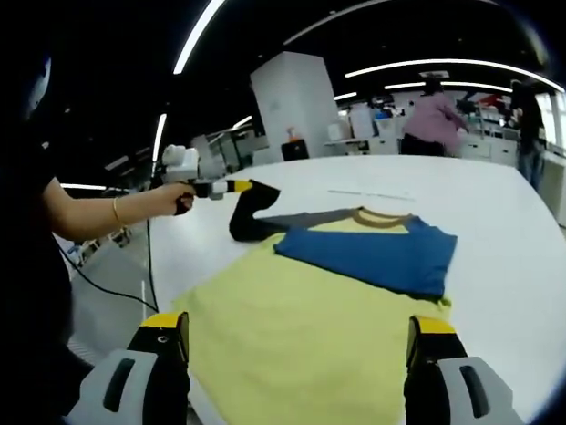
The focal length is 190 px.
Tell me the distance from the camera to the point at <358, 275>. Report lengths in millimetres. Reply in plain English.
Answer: The point at <358, 275> appears at a camera distance of 239 mm.
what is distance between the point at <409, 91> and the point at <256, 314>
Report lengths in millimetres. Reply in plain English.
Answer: The straight-line distance between the point at <409, 91> and the point at <256, 314> is 7022 mm.
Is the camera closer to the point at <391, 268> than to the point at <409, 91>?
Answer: Yes.
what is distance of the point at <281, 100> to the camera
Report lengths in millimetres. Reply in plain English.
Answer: The camera's distance to the point at <281, 100> comes out to 2893 mm.
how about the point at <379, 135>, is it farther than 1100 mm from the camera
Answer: Yes.
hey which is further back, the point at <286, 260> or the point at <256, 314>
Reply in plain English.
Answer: Of the point at <286, 260> and the point at <256, 314>, the one with the larger depth is the point at <286, 260>.
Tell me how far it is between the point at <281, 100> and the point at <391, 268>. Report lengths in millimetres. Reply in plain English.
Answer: The distance from the point at <281, 100> to the point at <391, 268> is 3325 mm.
